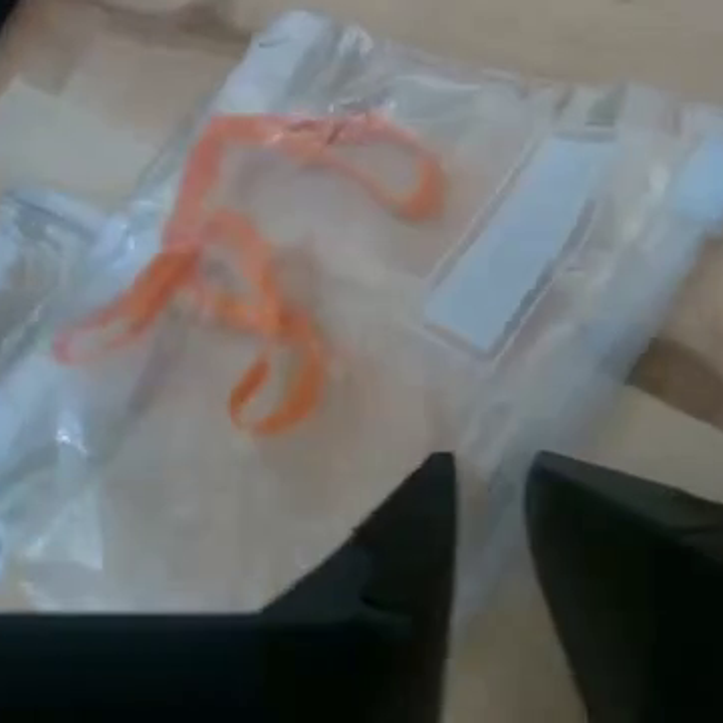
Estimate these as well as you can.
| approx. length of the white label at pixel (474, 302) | 4.8 centimeters |
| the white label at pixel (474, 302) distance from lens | 13.2 centimeters |
